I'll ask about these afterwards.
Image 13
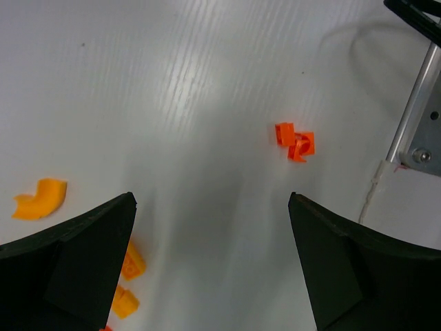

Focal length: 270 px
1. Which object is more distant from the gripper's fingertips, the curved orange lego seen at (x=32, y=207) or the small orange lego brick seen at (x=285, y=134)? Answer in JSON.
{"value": "curved orange lego"}
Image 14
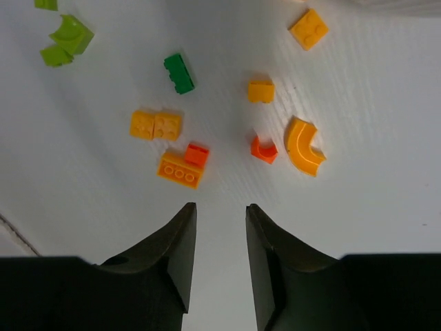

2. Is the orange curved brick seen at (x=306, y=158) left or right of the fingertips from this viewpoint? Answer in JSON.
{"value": "right"}
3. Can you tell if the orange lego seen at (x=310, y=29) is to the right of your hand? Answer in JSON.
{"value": true}
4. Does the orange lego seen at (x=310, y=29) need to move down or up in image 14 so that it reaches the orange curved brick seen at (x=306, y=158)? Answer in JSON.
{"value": "down"}
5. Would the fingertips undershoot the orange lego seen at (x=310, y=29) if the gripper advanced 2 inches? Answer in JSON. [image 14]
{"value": true}
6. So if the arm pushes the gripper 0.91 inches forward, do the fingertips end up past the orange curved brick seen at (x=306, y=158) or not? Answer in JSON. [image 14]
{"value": false}
